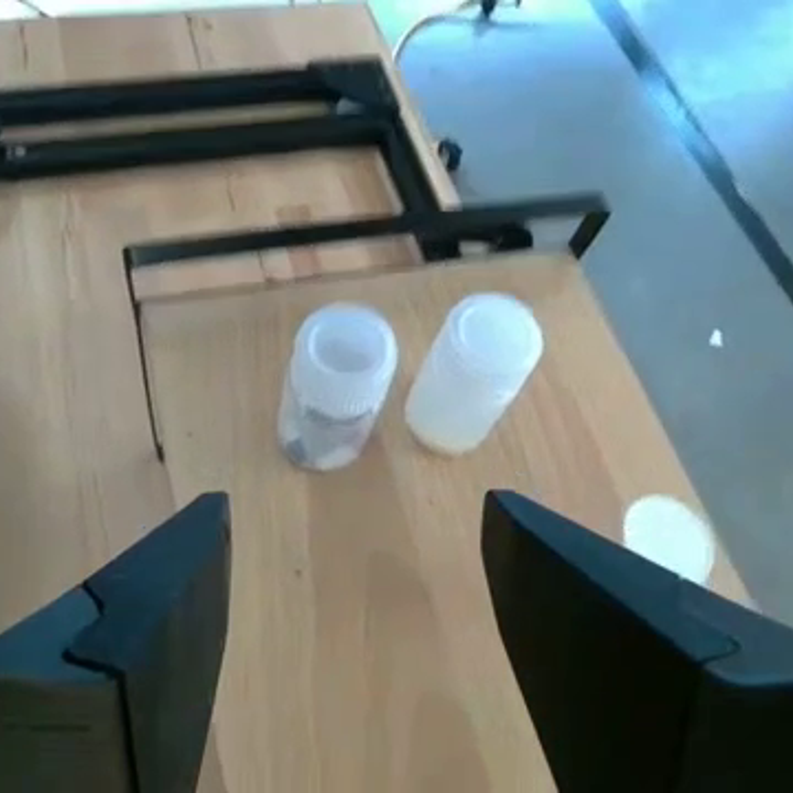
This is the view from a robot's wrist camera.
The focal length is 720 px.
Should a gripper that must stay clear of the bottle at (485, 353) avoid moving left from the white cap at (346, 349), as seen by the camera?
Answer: No.
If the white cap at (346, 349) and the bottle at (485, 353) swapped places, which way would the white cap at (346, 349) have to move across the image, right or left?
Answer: Right.
